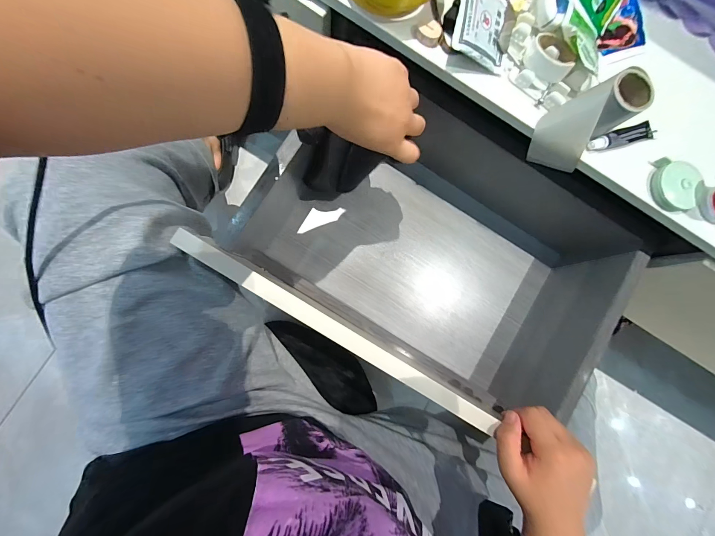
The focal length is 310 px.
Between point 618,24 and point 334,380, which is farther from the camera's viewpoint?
point 334,380

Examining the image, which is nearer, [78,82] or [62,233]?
[78,82]

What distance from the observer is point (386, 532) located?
0.18 m

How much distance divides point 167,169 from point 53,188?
113 mm

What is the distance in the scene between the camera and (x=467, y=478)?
39.4 cm

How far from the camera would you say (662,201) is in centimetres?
32.0

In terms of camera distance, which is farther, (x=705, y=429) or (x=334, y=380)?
(x=705, y=429)

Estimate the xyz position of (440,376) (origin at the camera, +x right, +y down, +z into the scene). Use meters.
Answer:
(0.119, 0.155, 0.436)

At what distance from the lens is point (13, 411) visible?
639mm

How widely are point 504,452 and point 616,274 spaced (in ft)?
0.91

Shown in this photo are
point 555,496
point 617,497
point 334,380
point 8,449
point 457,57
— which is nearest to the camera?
point 555,496

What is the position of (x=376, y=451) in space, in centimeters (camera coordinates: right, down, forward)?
(2.4, 23.2, 38.6)

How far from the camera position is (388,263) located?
0.50m

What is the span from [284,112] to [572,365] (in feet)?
1.41

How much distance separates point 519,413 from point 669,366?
2.589 feet

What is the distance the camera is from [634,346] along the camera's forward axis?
2.601 feet

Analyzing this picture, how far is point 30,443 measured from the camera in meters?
0.63

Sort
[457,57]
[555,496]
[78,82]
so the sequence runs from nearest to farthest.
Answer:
[78,82]
[555,496]
[457,57]

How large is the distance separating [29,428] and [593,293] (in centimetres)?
107.3

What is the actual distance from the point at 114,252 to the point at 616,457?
3.748ft

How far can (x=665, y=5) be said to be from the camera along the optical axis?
13.38 inches

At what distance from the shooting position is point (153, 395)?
30.2 centimetres

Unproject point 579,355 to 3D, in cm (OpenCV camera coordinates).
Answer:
(27.9, 11.0, 38.3)
